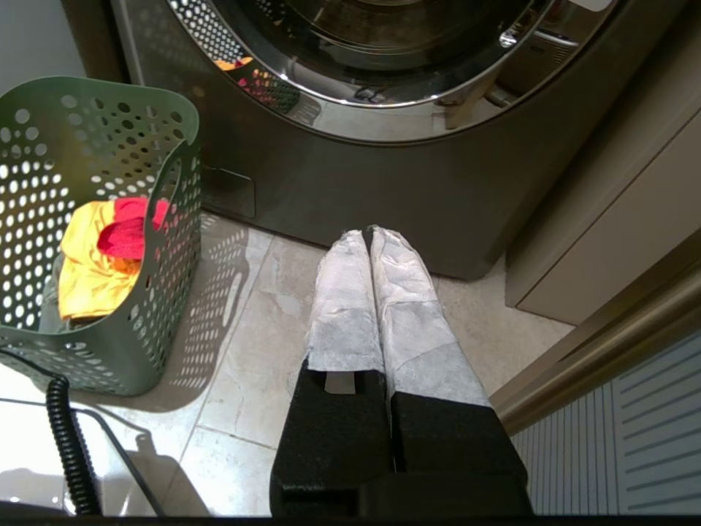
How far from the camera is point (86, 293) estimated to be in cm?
66.2

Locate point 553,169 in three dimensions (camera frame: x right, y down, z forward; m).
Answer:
(0.278, -0.130, 0.661)

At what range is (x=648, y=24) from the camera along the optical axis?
491mm

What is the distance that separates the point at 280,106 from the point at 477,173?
0.951 ft

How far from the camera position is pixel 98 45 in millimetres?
700

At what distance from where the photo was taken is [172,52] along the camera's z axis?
0.637m

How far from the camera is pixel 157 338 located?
2.070ft

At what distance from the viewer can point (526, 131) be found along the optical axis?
1.994 feet

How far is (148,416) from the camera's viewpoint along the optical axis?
0.696 m

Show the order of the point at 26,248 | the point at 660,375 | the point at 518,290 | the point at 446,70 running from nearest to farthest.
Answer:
1. the point at 660,375
2. the point at 446,70
3. the point at 26,248
4. the point at 518,290

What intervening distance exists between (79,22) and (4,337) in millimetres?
478

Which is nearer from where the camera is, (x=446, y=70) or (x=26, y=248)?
(x=446, y=70)

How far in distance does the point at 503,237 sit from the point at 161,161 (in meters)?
0.568

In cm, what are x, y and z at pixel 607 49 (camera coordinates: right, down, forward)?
(27.4, -22.8, 51.3)

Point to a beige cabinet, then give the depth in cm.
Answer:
(648, 168), 59.6 cm

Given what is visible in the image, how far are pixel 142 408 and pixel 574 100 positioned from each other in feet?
2.379

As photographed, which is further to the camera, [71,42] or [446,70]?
[71,42]

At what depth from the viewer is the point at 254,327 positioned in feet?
2.631

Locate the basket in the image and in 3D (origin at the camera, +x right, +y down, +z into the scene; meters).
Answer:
(42, 242), at (-0.479, -0.033, 0.709)
